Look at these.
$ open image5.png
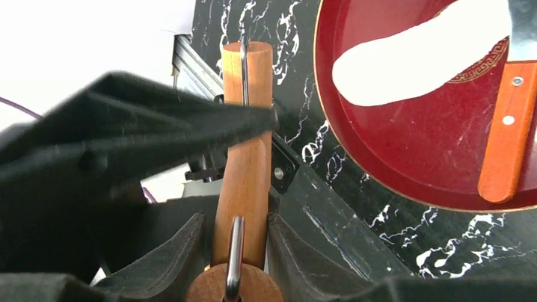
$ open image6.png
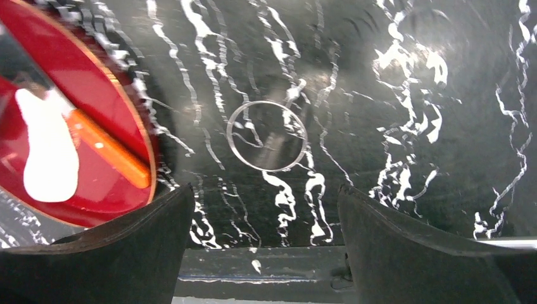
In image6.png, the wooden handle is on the left.
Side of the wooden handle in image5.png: right.
